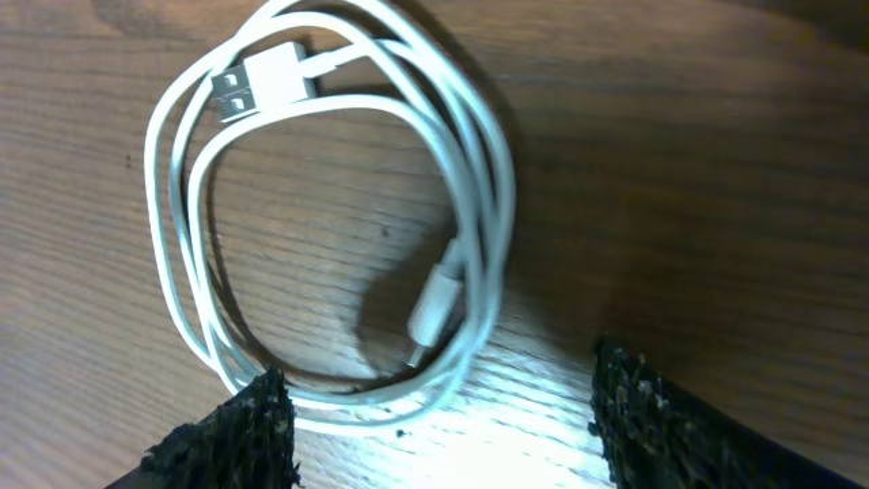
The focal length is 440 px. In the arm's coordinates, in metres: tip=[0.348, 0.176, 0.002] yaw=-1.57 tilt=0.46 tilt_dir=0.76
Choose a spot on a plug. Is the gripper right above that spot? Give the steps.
Plug: at (264, 83)
Going straight down, the gripper lands at: (446, 382)
Offset right in the image ≈ -0.047 m
Offset up in the image ≈ 0.072 m
Image right, in the arm's axes = (cos(yaw), sin(yaw)) = (cos(-1.57), sin(-1.57)) = (0.001, -1.000)
Image up, in the arm's axes = (-sin(yaw), cos(yaw)) = (1.000, 0.001)
Move = offset right × image right + offset up × image up = -0.047 × (0.001, -1.000) + 0.072 × (1.000, 0.001) = (0.072, 0.047) m
Goal = tip + move = (0.348, 0.176) + (0.072, 0.047) = (0.420, 0.223) m
Distance to move = √(0.072² + 0.047²) = 0.086 m
Lined up (within 0.02 m)? 0.086 ≥ 0.02, so no
